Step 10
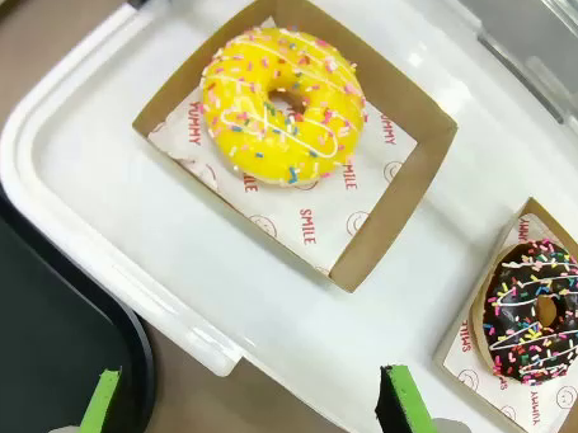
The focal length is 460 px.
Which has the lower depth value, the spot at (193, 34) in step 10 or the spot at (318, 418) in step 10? spot at (318, 418) in step 10
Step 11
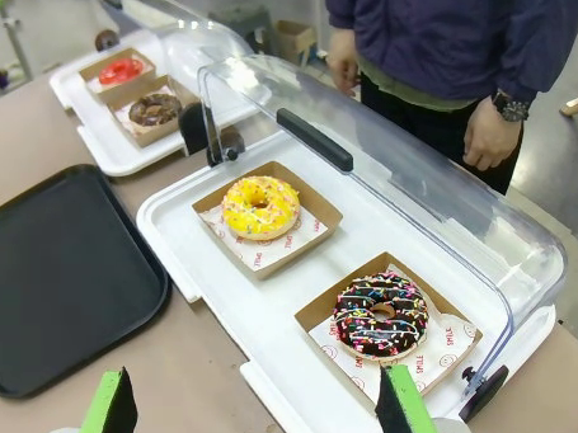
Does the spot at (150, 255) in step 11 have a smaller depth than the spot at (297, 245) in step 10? No
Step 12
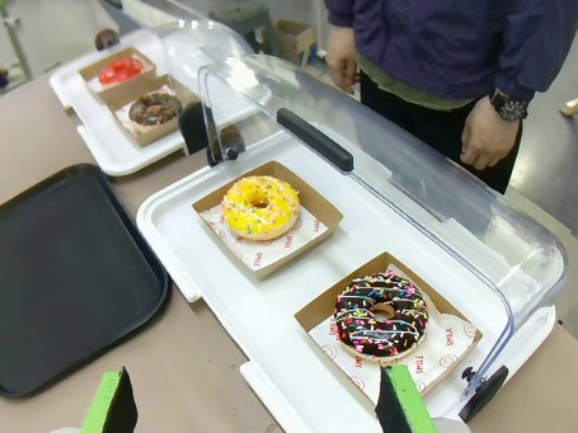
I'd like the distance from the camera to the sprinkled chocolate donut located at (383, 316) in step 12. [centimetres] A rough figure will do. 45
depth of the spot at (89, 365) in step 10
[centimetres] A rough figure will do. 22
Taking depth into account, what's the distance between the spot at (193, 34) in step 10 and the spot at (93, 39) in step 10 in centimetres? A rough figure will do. 6
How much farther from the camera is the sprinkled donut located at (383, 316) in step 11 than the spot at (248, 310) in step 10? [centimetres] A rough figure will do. 22
